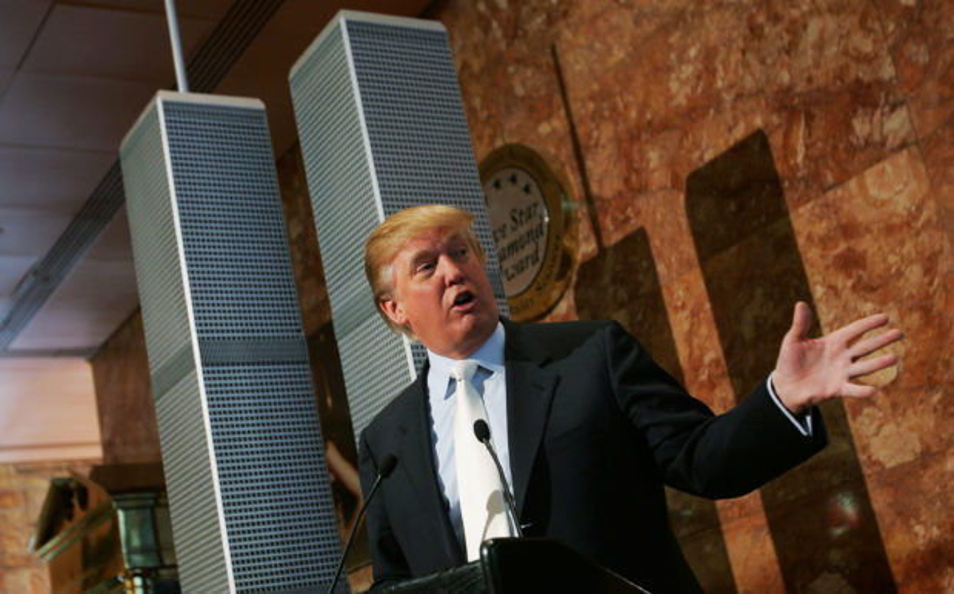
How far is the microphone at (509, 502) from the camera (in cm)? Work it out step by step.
Edge pixels: (478, 419), (518, 537)
Actual span across the line of sight ≈ 20.4 cm
Apparent span = √((518 - 478)² + (537 - 419)²) = 125 px
Focal length ≈ 1290 px
Distance from the camera = focal length · actual span / apparent span = 1290 · 20.4 / 125 = 210.5 cm
